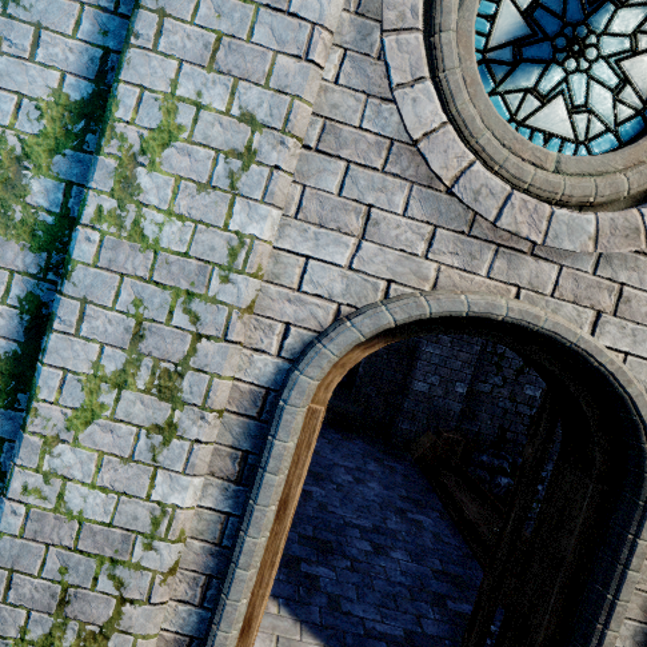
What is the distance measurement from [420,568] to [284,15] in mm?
5215

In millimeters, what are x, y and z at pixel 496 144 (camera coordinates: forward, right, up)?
(2372, 983, 1023)

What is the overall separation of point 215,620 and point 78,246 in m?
2.14

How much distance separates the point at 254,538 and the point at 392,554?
3164 millimetres

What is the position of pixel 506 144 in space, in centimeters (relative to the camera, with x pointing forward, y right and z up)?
(242, 106, 104)

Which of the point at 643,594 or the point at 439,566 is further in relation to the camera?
the point at 439,566

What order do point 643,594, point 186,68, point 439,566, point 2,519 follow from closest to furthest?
point 186,68, point 2,519, point 643,594, point 439,566

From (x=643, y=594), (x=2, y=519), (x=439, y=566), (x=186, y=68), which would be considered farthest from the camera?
(x=439, y=566)

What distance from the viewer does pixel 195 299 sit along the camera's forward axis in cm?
219

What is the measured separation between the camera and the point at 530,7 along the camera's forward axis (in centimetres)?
242

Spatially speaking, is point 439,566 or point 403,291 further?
point 439,566

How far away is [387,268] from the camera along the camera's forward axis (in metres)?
2.35

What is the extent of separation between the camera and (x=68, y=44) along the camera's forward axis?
7.05 feet

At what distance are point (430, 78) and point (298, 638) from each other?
13.4 feet

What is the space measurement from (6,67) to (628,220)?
3.49 meters

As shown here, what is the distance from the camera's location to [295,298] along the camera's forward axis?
7.66 ft

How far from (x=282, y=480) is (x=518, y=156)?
2.26 m

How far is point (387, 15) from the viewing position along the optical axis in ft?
6.92

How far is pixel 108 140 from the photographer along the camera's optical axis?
2045 mm

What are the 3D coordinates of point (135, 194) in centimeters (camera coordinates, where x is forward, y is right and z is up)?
(209, -96, 66)

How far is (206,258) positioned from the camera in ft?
7.09

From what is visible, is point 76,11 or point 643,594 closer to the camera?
point 76,11

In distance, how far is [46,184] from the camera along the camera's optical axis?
7.38 ft
